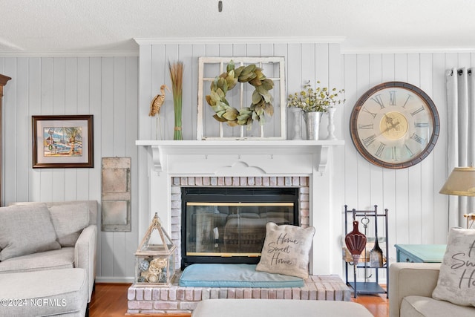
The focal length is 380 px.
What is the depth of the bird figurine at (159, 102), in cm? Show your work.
Opposite edges: (164, 84), (151, 116)
Actual span ≈ 30.7 cm
Span in the image = sqrt((164 - 151)^2 + (116 - 84)^2) = 35 px
Depth = focal length * actual span / span in the image = 380 * 30.7 / 35 = 333.3 cm
